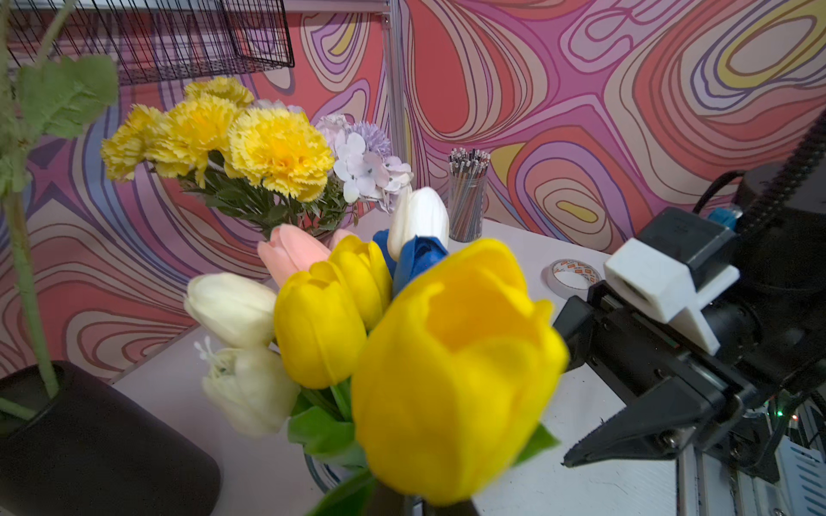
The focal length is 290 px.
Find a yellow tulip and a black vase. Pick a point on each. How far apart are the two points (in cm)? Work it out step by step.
Yellow tulip: pixel (319, 327), depth: about 10.4 cm
Black vase: pixel (96, 459), depth: about 21.9 cm
Difference in the image plane: about 24.2 cm
Depth difference = 21.9 - 10.4 = 11.5 cm
Total distance = sqrt(difference in the image plane^2 + depth difference^2) = sqrt(24.2^2 + 11.5^2) = 26.8 cm
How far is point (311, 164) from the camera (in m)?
0.218
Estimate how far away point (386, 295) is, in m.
0.141
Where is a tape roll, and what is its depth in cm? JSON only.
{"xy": [574, 271], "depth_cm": 57.6}
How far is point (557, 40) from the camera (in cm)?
55.4
